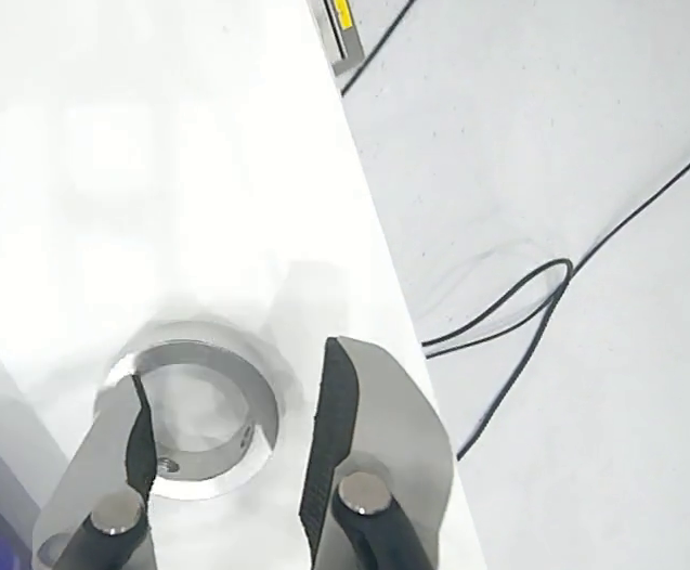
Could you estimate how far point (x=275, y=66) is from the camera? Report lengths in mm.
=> 128 mm
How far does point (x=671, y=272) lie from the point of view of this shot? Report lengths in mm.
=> 836 mm
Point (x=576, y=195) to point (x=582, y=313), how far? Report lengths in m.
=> 0.174 m
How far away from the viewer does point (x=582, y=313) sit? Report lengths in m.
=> 0.829 m
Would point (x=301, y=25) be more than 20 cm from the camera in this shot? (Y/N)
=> N
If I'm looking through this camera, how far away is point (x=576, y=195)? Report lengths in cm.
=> 78.0 cm
